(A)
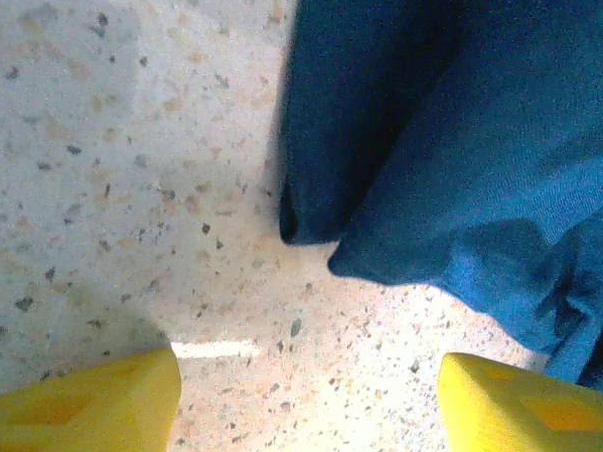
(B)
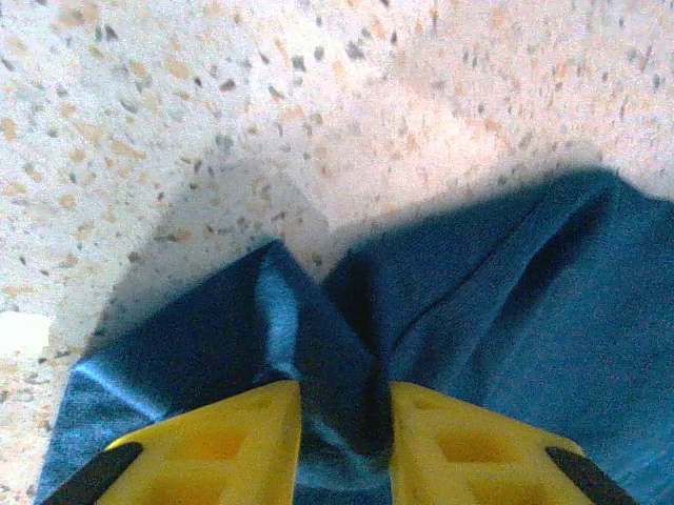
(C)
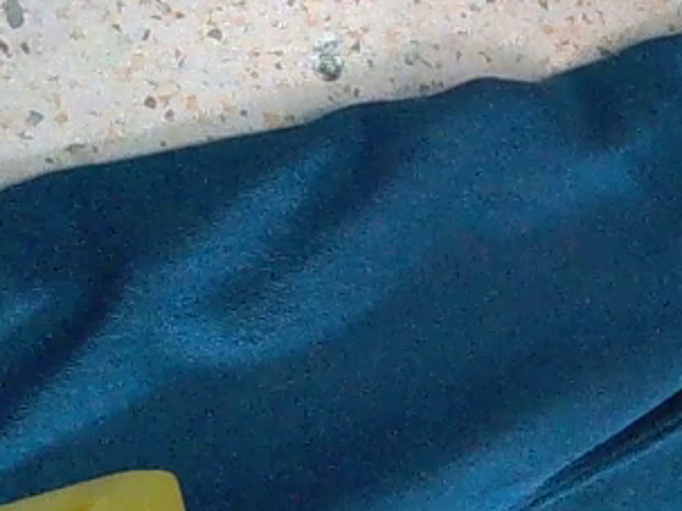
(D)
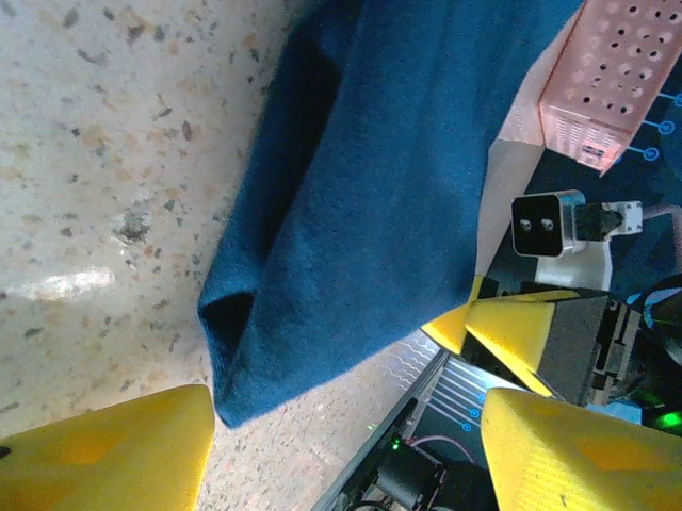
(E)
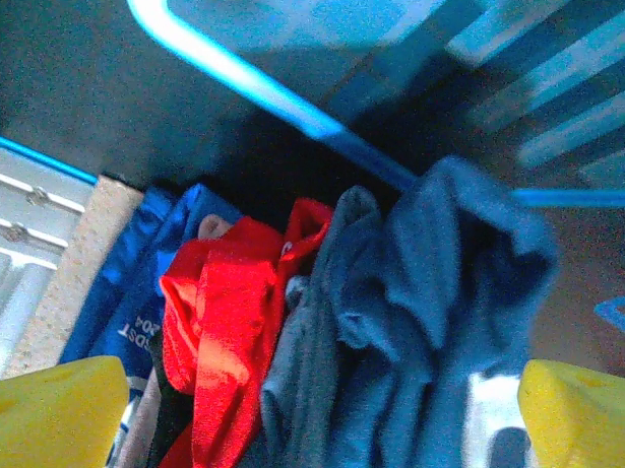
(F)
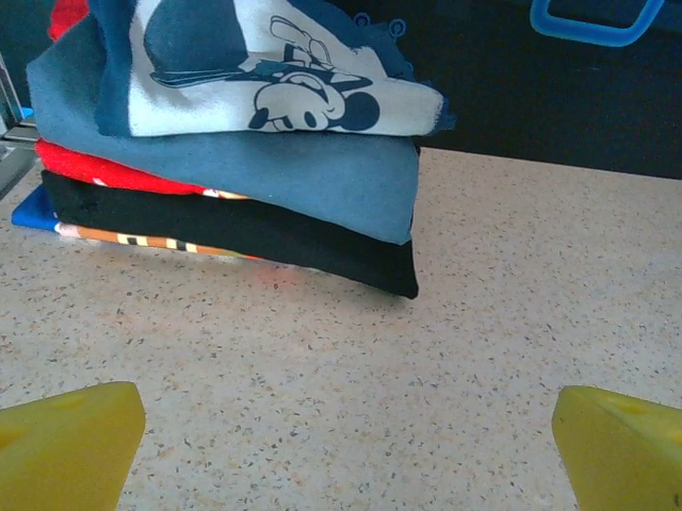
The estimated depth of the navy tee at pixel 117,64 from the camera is 8.2 inches.
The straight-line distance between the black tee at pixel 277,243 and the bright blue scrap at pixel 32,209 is 7.5 inches.
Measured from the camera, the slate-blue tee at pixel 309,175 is 9.8 inches away.
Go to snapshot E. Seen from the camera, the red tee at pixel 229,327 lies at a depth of 6.7 inches.
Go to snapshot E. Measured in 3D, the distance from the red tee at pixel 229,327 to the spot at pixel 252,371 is 0.8 inches.
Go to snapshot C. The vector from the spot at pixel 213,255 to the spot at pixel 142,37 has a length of 1.8 inches.
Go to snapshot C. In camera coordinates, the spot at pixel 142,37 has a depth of 7.2 inches.
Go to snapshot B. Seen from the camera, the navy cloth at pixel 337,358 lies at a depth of 3.6 inches.
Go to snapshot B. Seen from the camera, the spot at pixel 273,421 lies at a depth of 2.8 inches.
